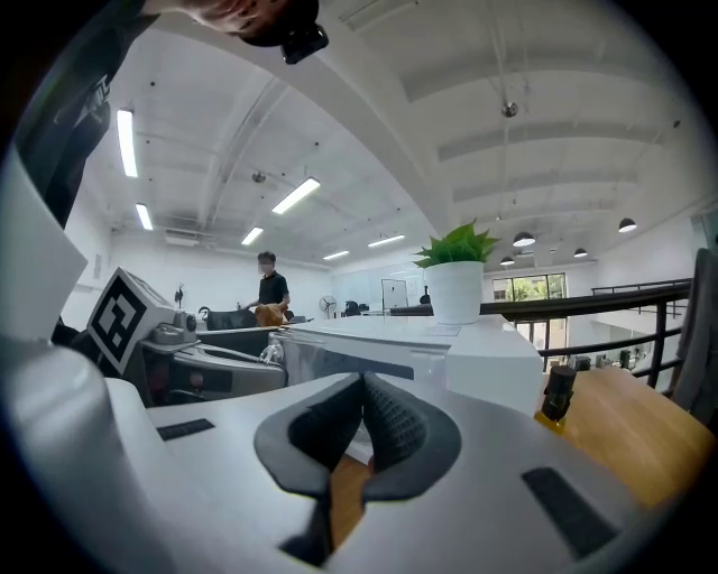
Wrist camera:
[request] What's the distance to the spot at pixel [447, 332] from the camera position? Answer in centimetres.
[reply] roughly 21.3 cm
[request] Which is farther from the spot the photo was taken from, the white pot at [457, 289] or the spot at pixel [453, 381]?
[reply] the white pot at [457, 289]
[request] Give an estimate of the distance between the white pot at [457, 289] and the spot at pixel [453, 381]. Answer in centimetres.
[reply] roughly 16.2 cm
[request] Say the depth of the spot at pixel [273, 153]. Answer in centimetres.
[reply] roughly 238.5 cm
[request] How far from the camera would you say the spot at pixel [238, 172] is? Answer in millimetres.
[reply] roughly 2580 mm
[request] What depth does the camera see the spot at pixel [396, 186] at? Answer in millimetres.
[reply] roughly 3629 mm
